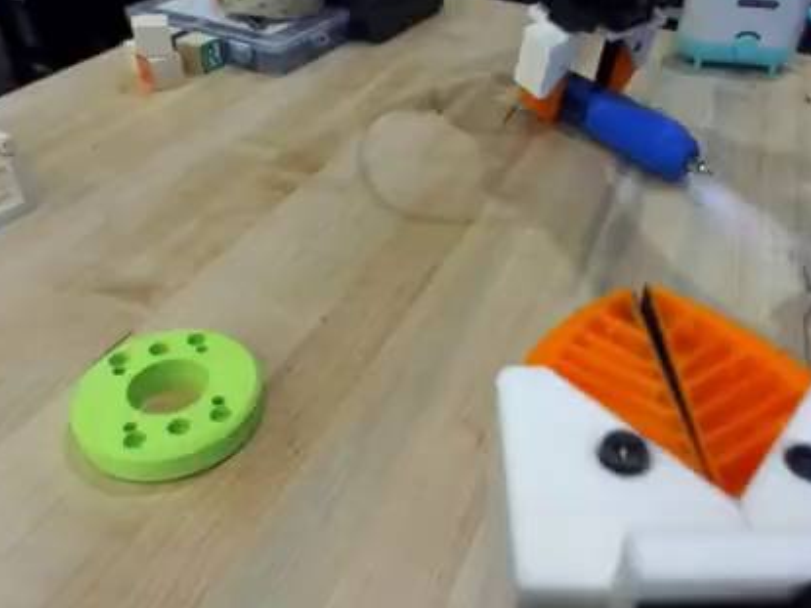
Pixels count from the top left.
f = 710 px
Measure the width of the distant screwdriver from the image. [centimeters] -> Around 4.4 centimeters, I'd say.
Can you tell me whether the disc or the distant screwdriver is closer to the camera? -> The disc, by the look of it.
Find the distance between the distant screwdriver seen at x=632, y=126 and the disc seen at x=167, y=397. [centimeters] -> I get 40.7 centimeters.
